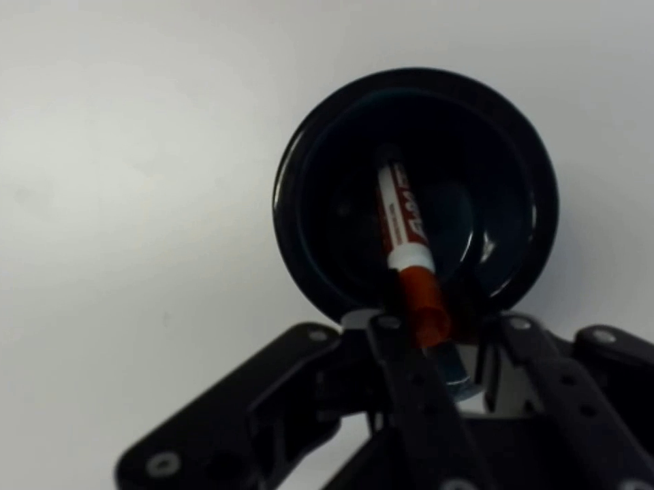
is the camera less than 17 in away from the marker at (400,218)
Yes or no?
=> Yes
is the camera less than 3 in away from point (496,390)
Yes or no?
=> No
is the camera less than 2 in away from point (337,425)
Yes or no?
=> No
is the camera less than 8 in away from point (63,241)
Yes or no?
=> No
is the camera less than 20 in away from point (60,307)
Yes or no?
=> Yes
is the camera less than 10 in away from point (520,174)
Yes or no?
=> Yes
